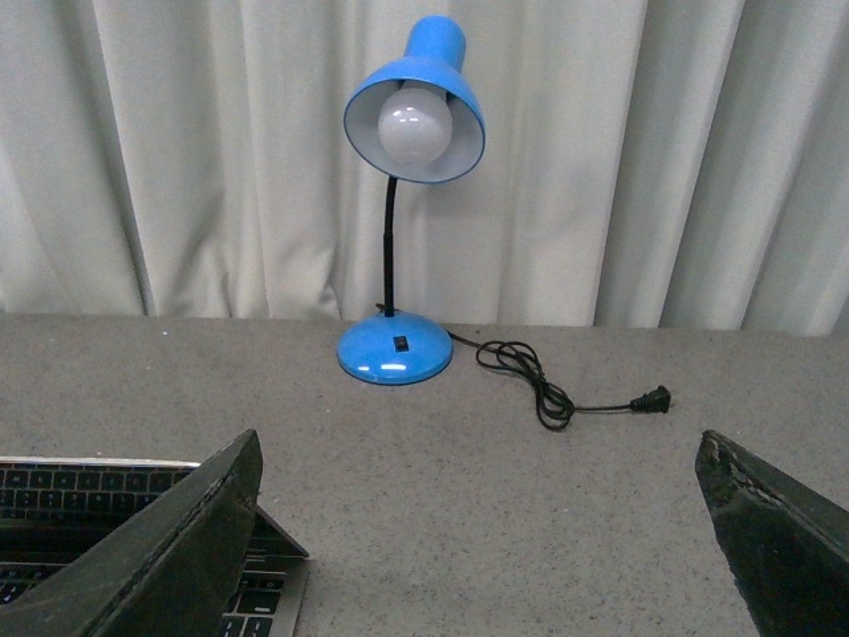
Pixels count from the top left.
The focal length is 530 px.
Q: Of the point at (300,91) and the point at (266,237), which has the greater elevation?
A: the point at (300,91)
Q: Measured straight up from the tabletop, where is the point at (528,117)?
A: 25.9 cm
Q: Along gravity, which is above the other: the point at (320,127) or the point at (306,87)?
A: the point at (306,87)
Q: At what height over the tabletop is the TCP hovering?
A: 28.6 cm
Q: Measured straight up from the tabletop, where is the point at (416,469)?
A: 0.0 cm
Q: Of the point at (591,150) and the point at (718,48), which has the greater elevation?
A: the point at (718,48)
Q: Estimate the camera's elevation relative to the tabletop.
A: 35.6 cm
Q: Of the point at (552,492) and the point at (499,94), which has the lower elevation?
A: the point at (552,492)
